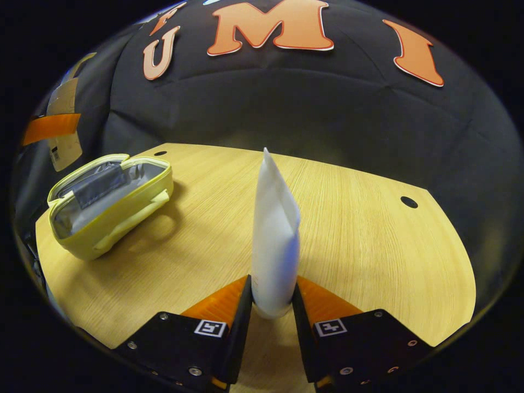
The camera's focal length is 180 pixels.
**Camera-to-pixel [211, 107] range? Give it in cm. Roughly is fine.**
48 cm.

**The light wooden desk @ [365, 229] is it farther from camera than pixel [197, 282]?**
Yes.

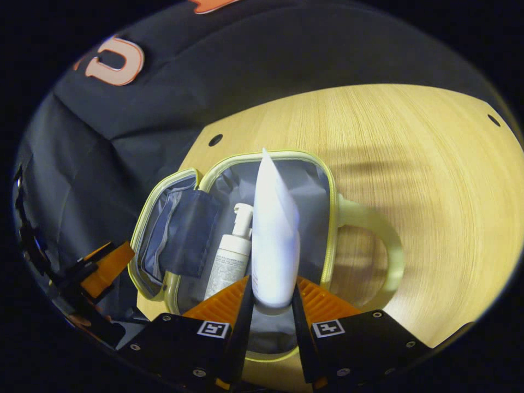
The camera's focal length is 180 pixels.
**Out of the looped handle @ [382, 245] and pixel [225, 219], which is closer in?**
The looped handle @ [382, 245].

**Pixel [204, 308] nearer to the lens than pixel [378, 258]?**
Yes.

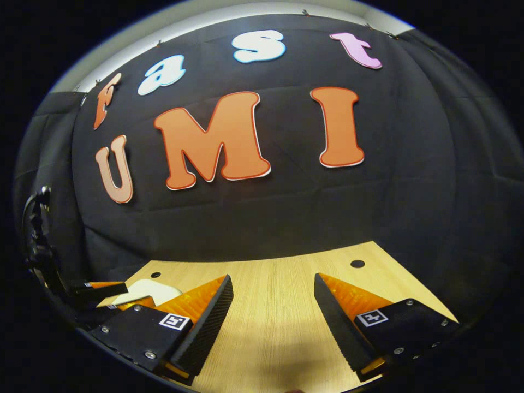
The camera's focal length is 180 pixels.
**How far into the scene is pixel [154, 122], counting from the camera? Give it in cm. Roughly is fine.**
46 cm.

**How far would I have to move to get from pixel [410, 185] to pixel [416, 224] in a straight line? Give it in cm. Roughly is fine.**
24 cm.

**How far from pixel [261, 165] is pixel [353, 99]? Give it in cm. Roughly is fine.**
40 cm.

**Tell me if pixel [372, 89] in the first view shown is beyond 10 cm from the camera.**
Yes.

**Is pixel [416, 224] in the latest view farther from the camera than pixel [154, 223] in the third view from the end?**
Yes.

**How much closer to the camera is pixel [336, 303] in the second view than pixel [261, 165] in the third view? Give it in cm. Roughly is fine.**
42 cm.

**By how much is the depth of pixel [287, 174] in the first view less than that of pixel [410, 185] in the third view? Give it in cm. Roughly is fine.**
8 cm.

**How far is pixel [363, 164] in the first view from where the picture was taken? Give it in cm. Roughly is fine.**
44 cm.

